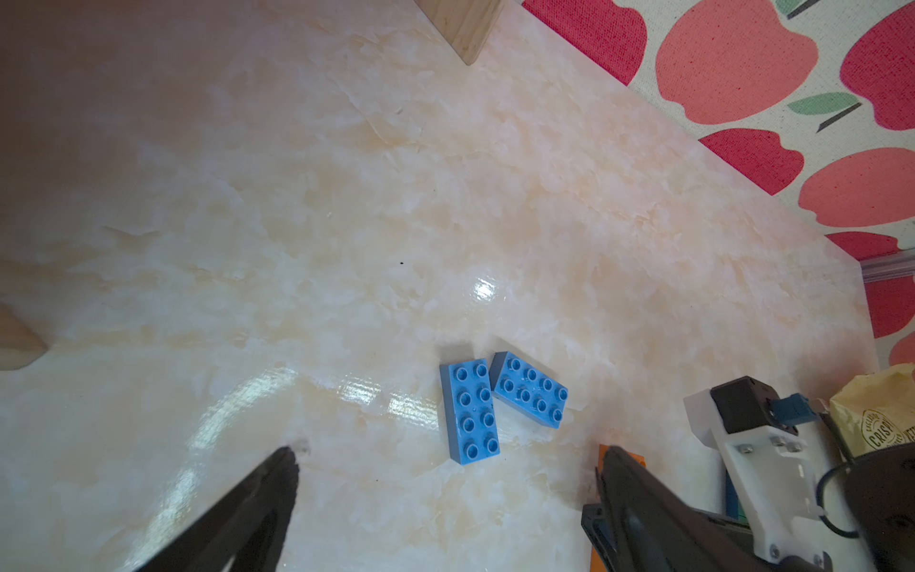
how far ahead along the gripper direction is the blue lego brick at (465, 378)
Use m.
0.115
Looking at the image, how far left or right of the fingertips is the blue lego brick at (465, 378), in m? Count right as positive.
0.009
